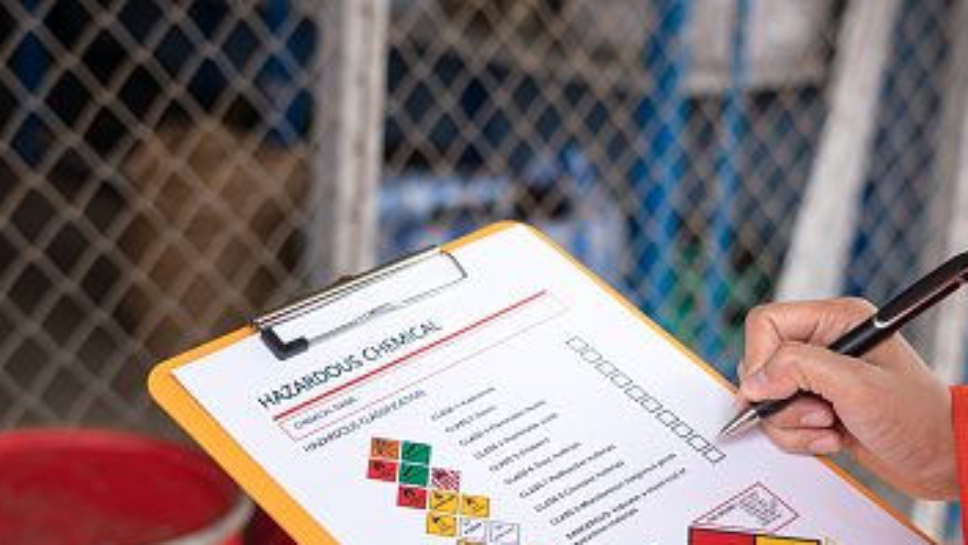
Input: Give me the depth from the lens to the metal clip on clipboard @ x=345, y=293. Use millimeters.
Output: 828 mm
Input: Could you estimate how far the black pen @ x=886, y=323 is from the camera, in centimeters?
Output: 82.4 cm
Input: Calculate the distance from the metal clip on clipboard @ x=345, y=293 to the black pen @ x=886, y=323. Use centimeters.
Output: 22.4 cm
